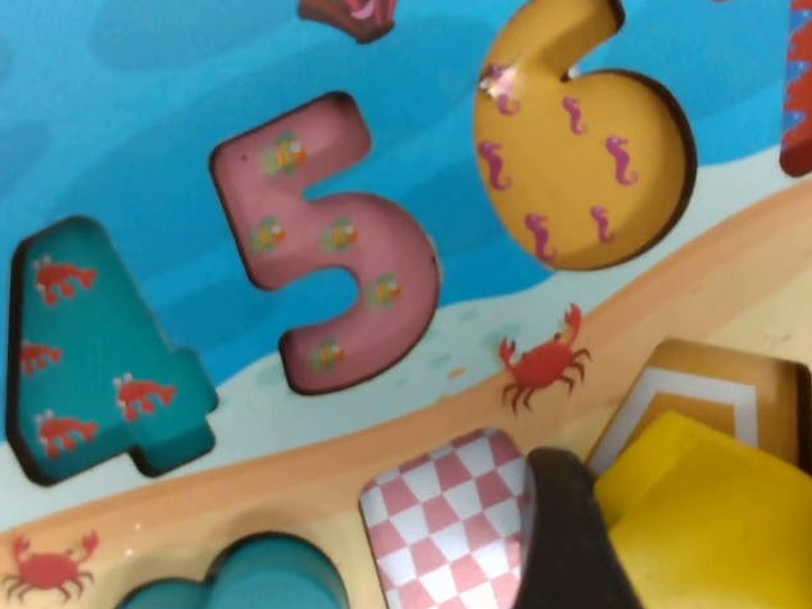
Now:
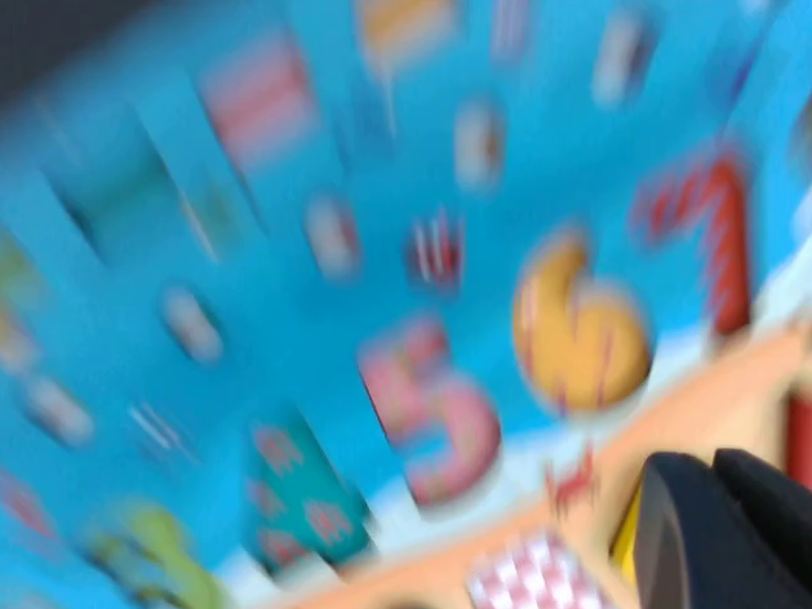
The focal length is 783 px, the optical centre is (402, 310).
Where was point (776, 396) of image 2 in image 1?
out of view
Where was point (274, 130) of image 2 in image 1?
out of view
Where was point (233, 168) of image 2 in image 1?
out of view
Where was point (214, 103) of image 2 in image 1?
out of view
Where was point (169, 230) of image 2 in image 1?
out of view
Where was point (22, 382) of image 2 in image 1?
out of view
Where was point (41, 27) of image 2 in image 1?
out of view
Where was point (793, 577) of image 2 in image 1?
on the gripper
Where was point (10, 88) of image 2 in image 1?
out of view
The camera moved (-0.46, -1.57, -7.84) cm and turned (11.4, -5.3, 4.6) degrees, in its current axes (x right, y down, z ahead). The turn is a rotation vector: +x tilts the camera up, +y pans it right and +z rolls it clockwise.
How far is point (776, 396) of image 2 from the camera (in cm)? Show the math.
In image 1: out of view, so can't triangulate
Depth by eye ~ 19.1 cm
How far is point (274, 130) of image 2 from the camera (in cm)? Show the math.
In image 1: out of view, so can't triangulate
Depth by eye ~ 19.6 cm
